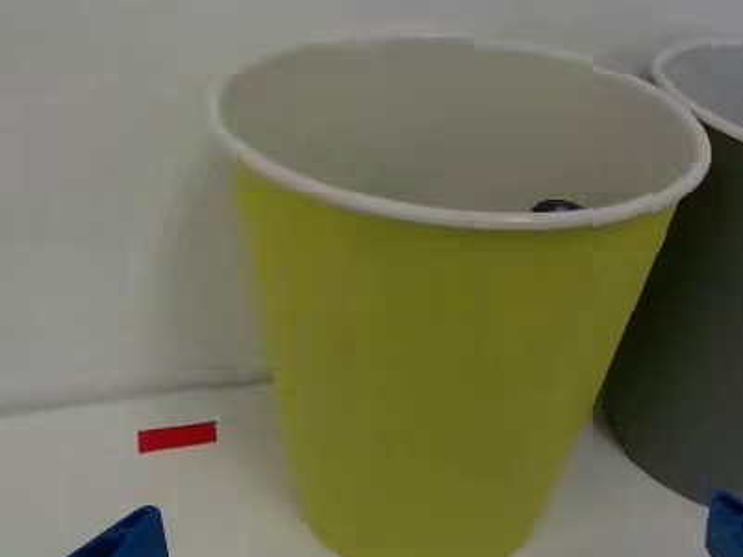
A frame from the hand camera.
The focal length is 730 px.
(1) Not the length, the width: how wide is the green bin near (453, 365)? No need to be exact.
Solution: 7 in.
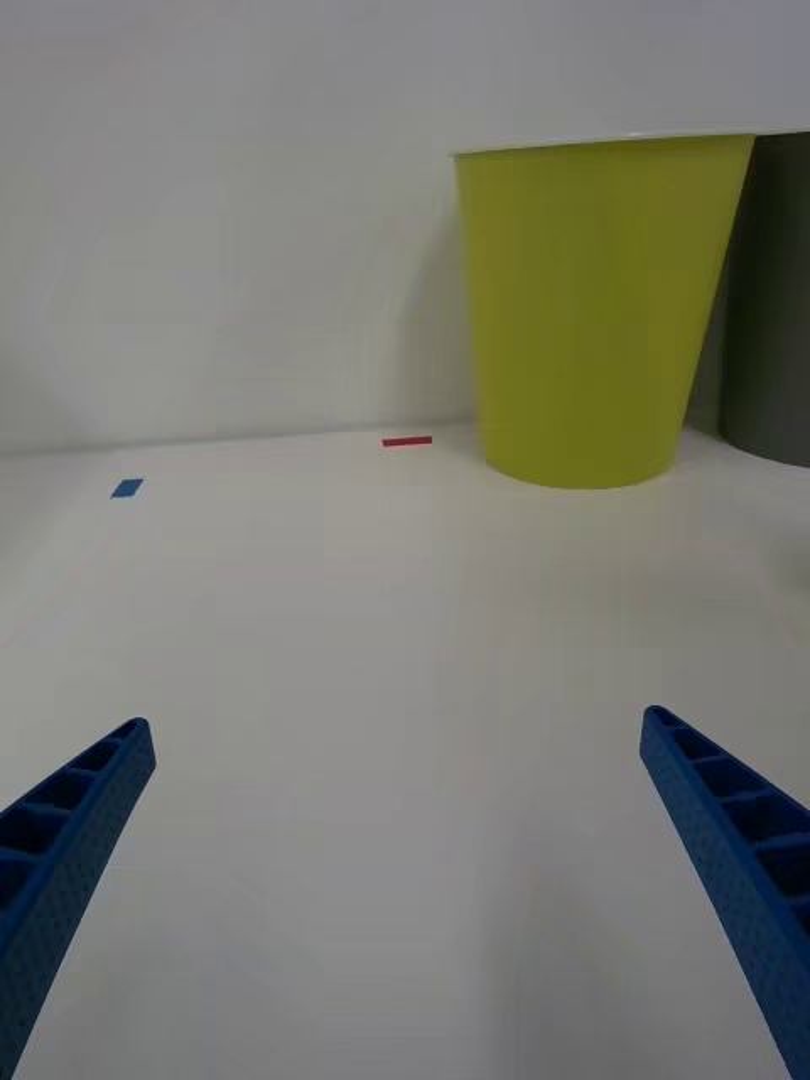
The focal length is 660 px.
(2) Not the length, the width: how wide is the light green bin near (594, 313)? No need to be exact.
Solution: 7 in.
